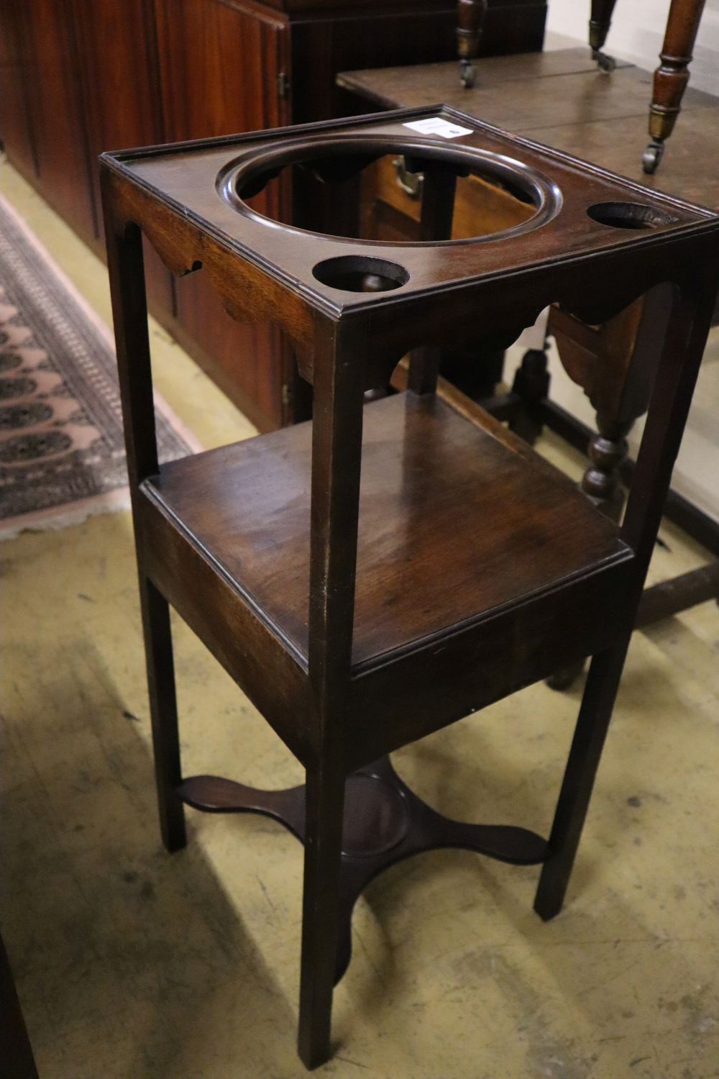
Taking 2.7 feet as the threshold, is the auction label sticker at <438, 127> beyond it from the camera? Yes or no?

yes

what depth is the small circular cutout at <360, 274> at
Give it in feet. Reply in plain English.

Maybe 4.0 feet.

I need the actual distance from the small circular cutout at <360, 274> to the auction label sticker at <438, 127>, not the on-screen one. Give it in feet. Reply in plain English.

I'd say 1.0 feet.

Judging by depth only, is the point at <323, 325> nearer to the viewer than the point at <195, 691>? Yes or no?

yes

What distance is the point at <18, 693> from the camera at? Give it in feet. Reply in plain English.

6.3 feet or so.

Find the real distance, not the image one, between the point at <323, 325> and the point at <326, 601>. Give it in feet. Reply in plain English.

Approximately 0.7 feet.

Is the point at <326, 601> at less than 7 feet from the camera? Yes or no?

yes

Please give distance of the point at <195, 691> from the point at <18, 693>. Give it in feet. Reply in plain English.

0.7 feet or so.

